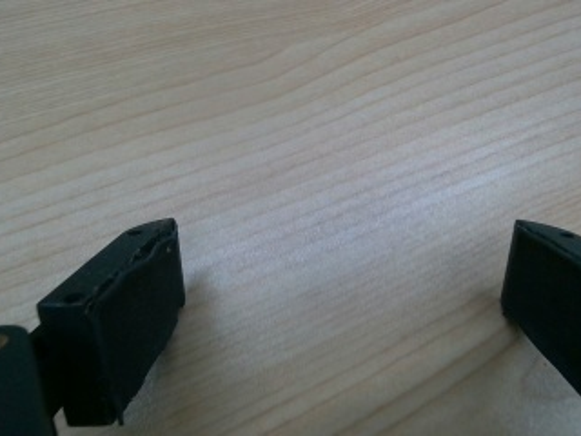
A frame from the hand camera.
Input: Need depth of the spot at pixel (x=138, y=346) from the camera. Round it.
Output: Estimated at 7 centimeters.
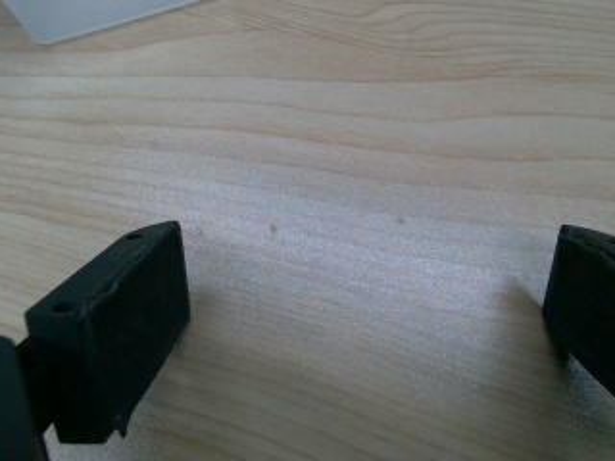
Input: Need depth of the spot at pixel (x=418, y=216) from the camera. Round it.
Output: Estimated at 11 centimeters.
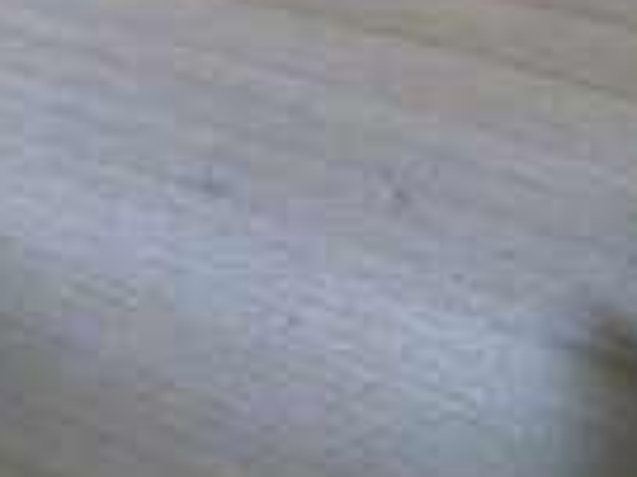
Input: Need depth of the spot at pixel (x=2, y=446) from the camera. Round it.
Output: Estimated at 10 centimeters.
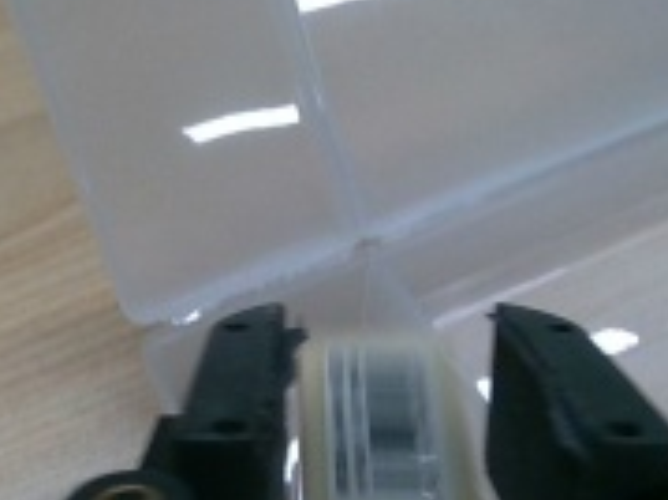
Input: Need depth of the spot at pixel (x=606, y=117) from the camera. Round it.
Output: Estimated at 16 centimeters.
